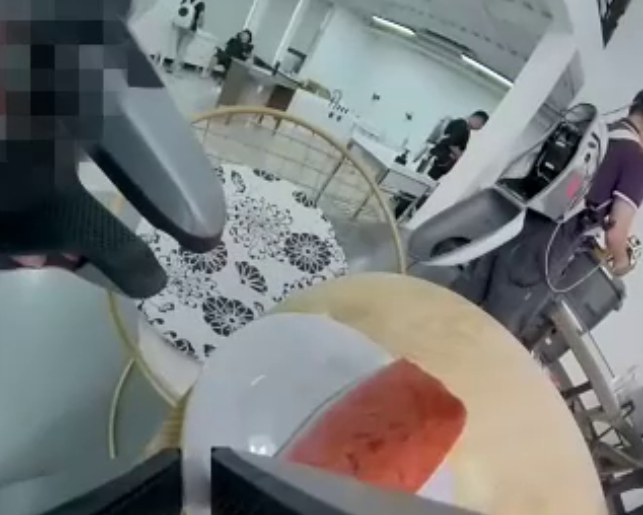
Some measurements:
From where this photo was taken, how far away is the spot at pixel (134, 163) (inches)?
Depth: 3.1 in.

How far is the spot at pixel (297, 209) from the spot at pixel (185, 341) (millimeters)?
Just about 309 mm.

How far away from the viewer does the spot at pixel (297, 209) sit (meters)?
It's roughly 0.558 m from the lens.

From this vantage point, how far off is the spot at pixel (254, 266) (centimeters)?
48.4 cm, roughly.

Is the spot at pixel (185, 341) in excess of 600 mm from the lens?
nope

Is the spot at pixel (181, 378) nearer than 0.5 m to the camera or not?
yep

